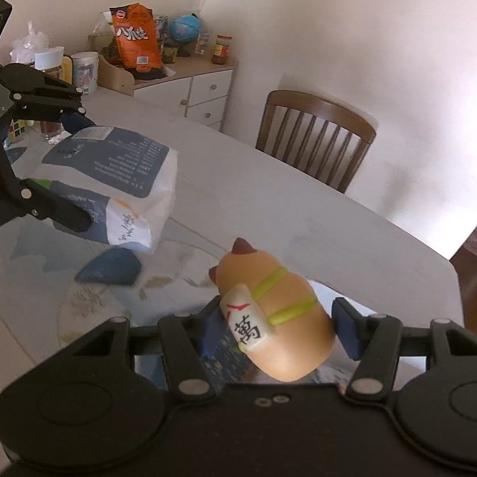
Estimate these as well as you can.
Prompt: How long is the toy at 276,317 in reality (mm)? Digits only.
Response: 68

Prompt: Does a 20 mm opening suffice to grasp the toy at 276,317 across its width? Return a boolean.
Response: False

Prompt: camera to the orange snack bag distance pls
(in mm) Digits only.
Response: 594

Prompt: Camera-to-toy at 276,317 range (mm)? Digits only.
Response: 118

